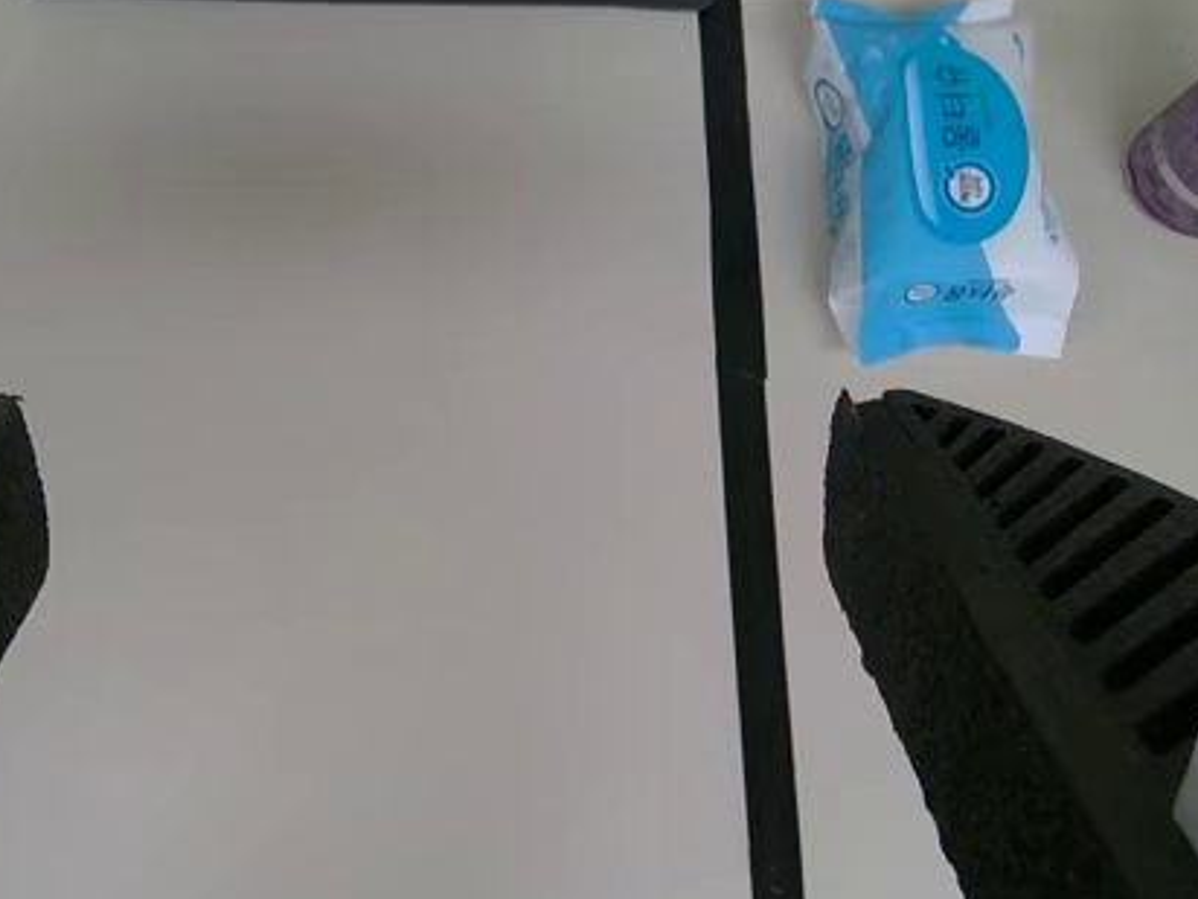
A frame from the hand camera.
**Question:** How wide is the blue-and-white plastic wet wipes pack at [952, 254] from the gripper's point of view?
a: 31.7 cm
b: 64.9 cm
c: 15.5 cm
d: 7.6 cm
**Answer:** d

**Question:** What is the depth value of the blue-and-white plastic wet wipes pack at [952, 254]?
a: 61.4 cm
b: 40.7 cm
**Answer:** b

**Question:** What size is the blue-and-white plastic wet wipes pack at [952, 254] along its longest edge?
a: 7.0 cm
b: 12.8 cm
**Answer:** b

